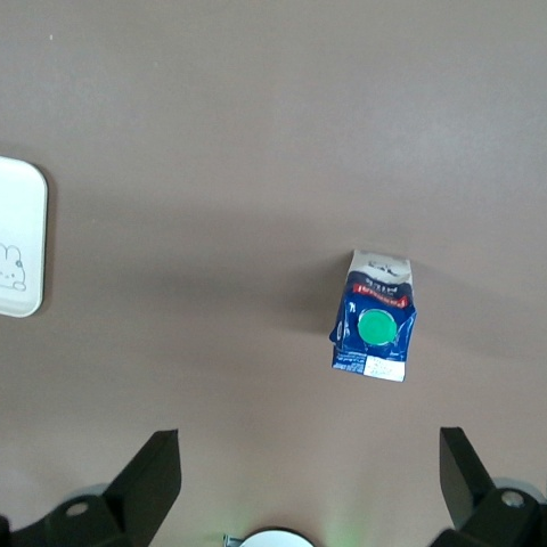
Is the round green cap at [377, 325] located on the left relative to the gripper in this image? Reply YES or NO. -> NO
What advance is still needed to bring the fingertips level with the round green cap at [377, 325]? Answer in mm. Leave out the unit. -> 236
